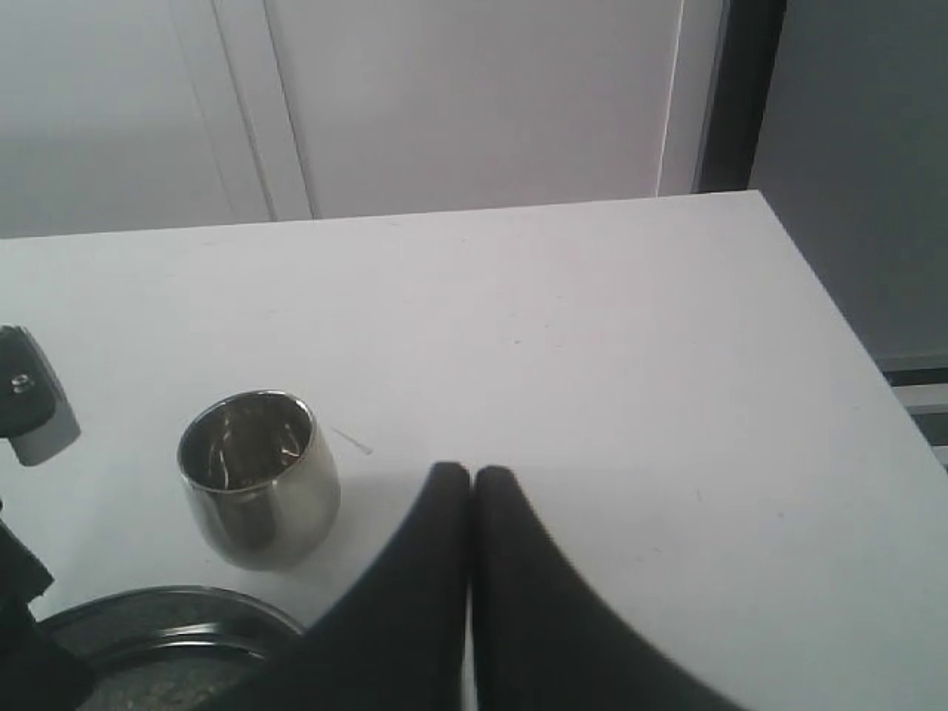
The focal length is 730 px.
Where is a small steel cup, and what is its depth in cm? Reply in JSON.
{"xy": [258, 467], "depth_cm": 41.1}
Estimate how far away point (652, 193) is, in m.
1.123
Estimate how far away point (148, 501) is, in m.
0.447
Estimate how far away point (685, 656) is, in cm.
35.4
